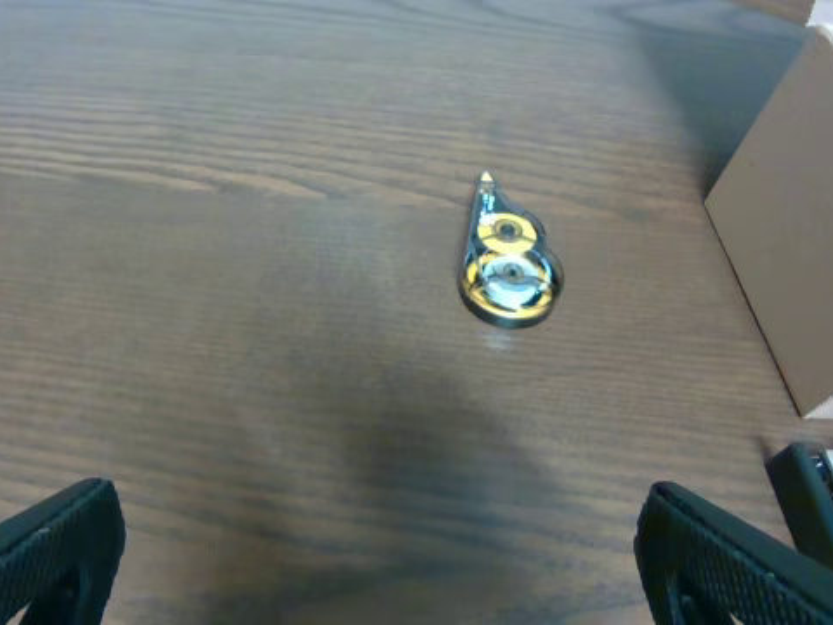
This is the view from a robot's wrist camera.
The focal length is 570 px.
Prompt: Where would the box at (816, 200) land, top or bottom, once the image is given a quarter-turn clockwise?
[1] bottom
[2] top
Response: 1

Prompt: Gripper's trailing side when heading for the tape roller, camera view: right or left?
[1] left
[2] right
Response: 1

